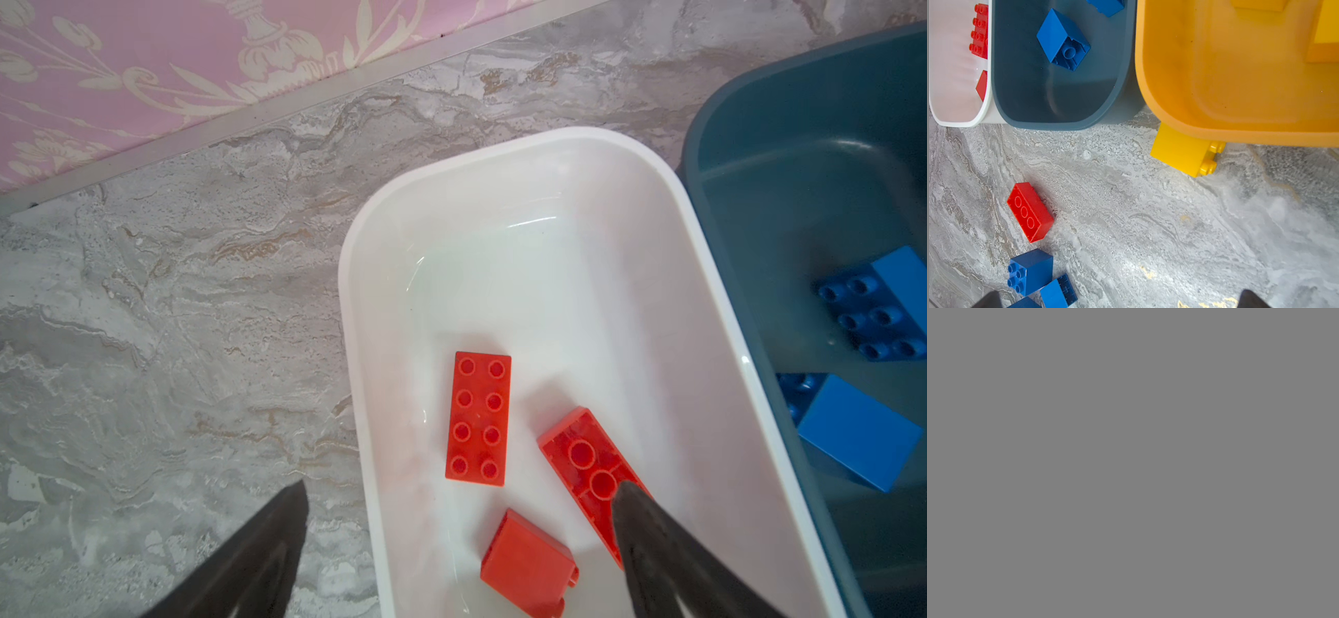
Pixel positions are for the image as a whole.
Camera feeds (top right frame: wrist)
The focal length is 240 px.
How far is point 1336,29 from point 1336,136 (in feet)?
0.20

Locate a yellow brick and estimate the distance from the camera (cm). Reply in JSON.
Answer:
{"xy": [1184, 154], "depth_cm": 17.0}

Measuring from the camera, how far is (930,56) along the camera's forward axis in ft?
1.03

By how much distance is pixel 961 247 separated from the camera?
40.6cm

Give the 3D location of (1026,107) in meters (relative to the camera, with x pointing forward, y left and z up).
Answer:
(0.248, 0.115, 0.046)

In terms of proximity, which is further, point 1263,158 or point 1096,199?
point 1096,199

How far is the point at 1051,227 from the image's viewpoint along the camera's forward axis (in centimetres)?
28.5

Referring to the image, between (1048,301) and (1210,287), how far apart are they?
7.26 inches

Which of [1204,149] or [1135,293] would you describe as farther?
[1135,293]

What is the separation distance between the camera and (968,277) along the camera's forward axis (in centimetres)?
39.3

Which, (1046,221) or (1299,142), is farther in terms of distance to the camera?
(1046,221)

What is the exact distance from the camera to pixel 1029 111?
24.6cm

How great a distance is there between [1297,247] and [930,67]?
17.67 inches

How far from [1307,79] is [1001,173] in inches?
14.21

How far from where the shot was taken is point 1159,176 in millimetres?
214

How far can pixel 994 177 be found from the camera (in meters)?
0.35

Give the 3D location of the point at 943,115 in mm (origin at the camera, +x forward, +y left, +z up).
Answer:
(312, 260, 49)

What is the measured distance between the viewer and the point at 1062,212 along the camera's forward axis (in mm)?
276
